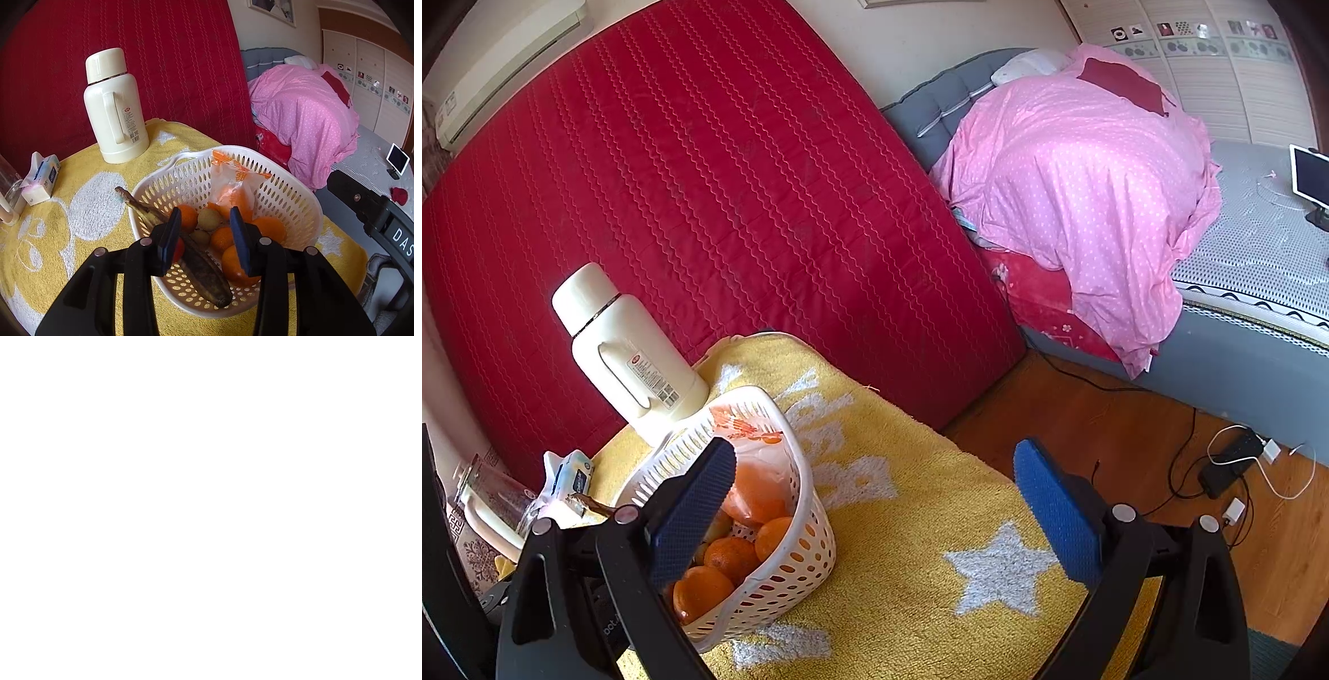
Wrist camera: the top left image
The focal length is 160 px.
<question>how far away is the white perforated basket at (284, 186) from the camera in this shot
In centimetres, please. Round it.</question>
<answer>17 centimetres</answer>
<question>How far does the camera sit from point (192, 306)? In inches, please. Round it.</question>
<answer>3 inches</answer>
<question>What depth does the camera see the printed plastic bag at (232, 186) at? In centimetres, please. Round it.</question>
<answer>17 centimetres</answer>
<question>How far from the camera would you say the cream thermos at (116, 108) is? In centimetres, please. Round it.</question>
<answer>22 centimetres</answer>
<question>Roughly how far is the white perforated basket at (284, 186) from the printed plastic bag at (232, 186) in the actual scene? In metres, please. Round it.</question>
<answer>0.06 metres</answer>
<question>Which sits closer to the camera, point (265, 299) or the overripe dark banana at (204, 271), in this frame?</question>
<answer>point (265, 299)</answer>
